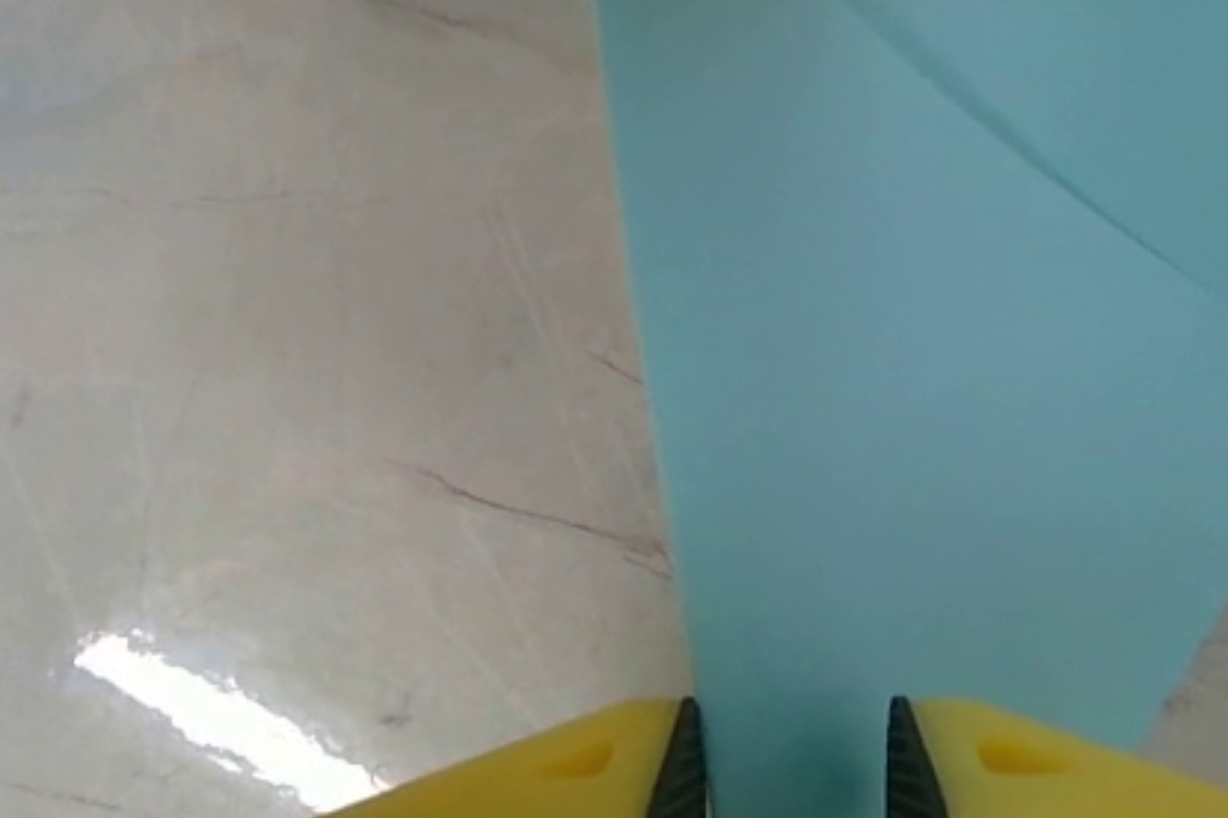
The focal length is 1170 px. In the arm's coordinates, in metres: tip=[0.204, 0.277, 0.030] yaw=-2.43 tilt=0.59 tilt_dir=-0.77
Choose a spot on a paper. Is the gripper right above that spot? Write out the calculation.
Paper: pixel (1045, 173)
Going straight down, the gripper lands at: (810, 702)
Error right in the picture ≈ 0.024 m
Error up in the picture ≈ 0.053 m
Picture right, in the arm's axes = (cos(yaw), sin(yaw)) = (cos(-2.43), sin(-2.43)) = (-0.757, -0.653)
Picture up, in the arm's axes = (-sin(yaw), cos(yaw)) = (0.653, -0.757)
Move = error right × picture right + error up × picture up = 0.024 × (-0.757, -0.653) + 0.053 × (0.653, -0.757) = (0.016, -0.056) m
Target = tip + move = (0.204, 0.277) + (0.016, -0.056) = (0.220, 0.221) m
Length of the move = √(0.016² + (-0.056)²) = 0.058 m
Lined up (within 0.02 m)? 0.058 ≥ 0.02, so no
